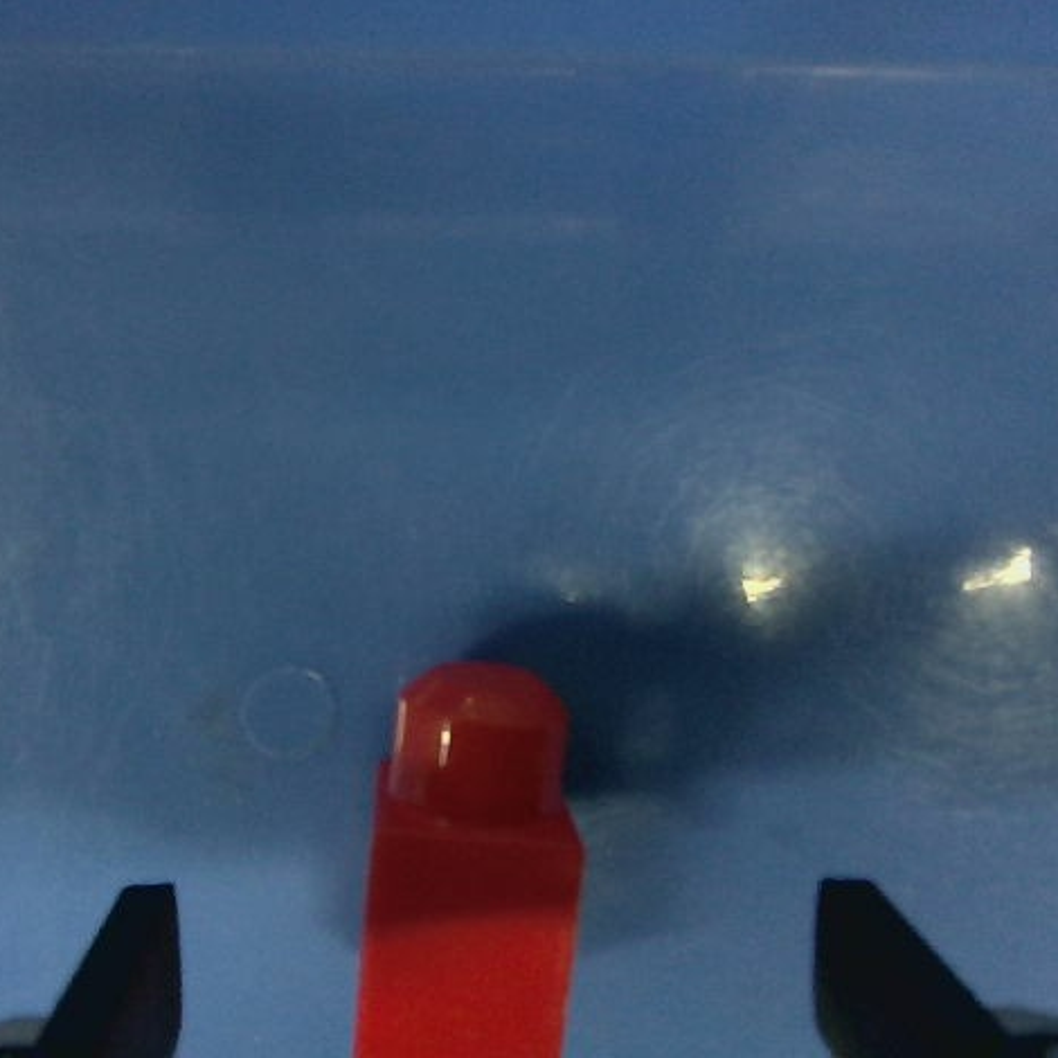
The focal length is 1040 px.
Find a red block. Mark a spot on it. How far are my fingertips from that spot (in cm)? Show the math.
Where the fingertips would meet: at (502, 895), depth ~ 16.0 cm
Red block: at (473, 888), depth ~ 15.2 cm
Forward = object depth - fingertip depth = 15.2 - 16.0 = -0.8 cm
Right of the fingertips ~ -0.5 cm
Down from the fingertips ~ -0.4 cm
Total distance = sqrt(forward**2 + right**2 + down**2) = sqrt((-0.8)**2 + (-0.5)**2 + (-0.4)**2) = 1.0 cm
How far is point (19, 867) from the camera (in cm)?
17.8
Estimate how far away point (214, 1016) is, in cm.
18.2
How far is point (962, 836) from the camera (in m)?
0.183
